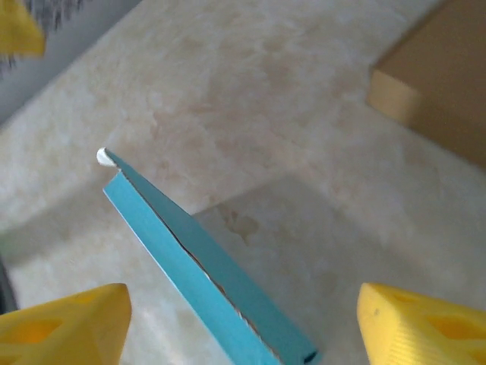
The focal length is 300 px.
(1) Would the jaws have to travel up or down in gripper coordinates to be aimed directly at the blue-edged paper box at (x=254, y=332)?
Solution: Down.
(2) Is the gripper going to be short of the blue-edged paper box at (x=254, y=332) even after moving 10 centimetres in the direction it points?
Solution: No.
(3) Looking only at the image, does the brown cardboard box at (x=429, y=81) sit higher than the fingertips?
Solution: Yes.
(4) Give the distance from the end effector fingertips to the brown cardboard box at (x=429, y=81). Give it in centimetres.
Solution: 29.0 centimetres.
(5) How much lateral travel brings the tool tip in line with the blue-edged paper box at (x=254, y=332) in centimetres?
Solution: Right: 0.5 centimetres.
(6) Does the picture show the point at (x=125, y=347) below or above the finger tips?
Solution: Below.
